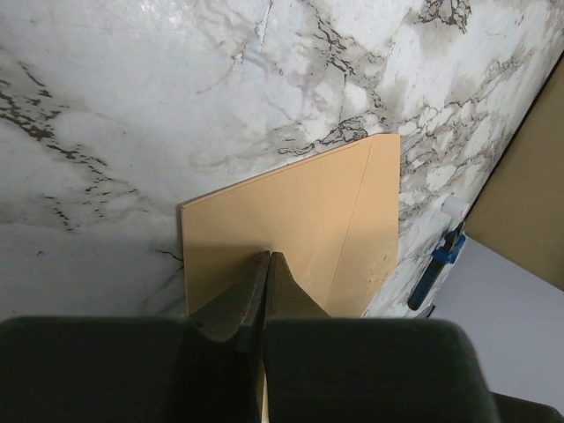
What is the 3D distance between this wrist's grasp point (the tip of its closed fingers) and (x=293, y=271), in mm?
32

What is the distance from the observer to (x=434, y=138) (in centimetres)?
24.0

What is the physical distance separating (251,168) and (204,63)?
0.04 meters

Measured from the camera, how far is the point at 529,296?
66.2cm

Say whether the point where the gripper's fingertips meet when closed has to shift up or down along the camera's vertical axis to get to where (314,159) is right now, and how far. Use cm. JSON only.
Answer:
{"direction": "up", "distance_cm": 4.2}

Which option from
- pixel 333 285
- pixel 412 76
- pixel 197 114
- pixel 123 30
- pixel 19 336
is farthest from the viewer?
pixel 333 285

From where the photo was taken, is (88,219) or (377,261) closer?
(88,219)

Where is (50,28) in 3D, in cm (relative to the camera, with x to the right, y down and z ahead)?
(-4.2, -3.4, 6.2)

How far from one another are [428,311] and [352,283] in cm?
62.9

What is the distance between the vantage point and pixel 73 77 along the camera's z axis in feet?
0.22

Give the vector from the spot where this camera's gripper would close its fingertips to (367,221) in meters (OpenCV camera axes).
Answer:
(0.059, -0.015, 0.069)

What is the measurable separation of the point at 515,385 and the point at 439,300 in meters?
0.21

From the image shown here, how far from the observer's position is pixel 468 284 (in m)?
0.73

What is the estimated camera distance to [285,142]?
0.411 ft

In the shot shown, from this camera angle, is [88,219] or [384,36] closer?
[88,219]

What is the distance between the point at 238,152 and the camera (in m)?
0.11

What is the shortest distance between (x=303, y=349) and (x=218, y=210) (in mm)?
88

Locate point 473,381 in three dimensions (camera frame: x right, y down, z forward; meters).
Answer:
(0.017, 0.015, 0.031)

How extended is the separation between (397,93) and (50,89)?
0.15 meters

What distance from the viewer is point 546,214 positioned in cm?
43.9

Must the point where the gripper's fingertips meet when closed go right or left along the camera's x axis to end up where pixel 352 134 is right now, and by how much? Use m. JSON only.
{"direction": "right", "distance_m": 0.038}

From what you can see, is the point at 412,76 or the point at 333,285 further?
the point at 333,285

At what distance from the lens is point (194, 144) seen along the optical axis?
97 mm

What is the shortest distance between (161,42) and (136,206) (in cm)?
4.2

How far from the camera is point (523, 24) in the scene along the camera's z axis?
25.9 centimetres

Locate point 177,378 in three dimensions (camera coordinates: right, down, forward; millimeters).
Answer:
(-11, 17, 36)

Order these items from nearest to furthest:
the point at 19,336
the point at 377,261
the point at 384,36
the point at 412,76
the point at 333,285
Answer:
1. the point at 19,336
2. the point at 384,36
3. the point at 412,76
4. the point at 333,285
5. the point at 377,261
